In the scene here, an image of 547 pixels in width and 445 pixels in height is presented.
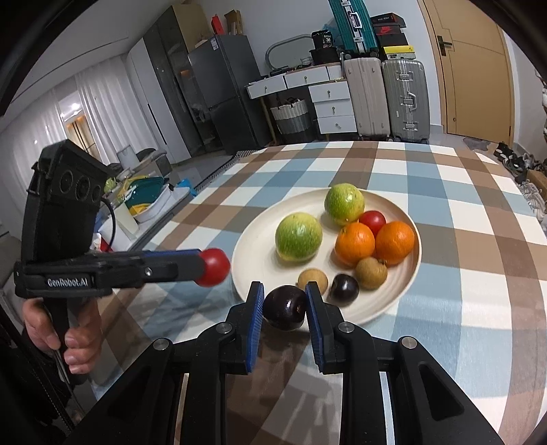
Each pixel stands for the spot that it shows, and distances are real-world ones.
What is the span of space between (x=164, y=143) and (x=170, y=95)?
0.837 meters

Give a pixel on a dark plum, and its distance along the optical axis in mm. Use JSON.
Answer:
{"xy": [284, 308], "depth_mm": 112}

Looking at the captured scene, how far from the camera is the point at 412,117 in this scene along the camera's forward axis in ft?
4.126

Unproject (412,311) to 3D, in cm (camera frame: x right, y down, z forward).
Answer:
(11.3, 6.5, 15.1)

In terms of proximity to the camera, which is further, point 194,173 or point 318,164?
point 194,173

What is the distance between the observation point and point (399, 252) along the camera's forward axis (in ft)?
0.555

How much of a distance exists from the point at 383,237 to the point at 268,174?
32.1 centimetres

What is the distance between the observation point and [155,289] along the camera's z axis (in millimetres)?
260

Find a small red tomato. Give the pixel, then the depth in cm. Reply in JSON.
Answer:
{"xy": [373, 221], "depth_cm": 20.9}

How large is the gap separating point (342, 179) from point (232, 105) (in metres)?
2.117

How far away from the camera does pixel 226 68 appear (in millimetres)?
1565

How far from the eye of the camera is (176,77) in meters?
2.003

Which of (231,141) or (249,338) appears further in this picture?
(231,141)

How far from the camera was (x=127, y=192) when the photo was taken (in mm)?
748

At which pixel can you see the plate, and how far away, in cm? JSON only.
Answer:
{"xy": [253, 246], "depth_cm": 25.1}

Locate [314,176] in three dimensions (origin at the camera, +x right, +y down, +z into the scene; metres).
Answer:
(0.057, -0.112, 0.379)

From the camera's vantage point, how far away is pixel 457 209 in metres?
0.216

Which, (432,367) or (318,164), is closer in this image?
(432,367)

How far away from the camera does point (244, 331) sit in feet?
0.252

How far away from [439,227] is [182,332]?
0.327 m
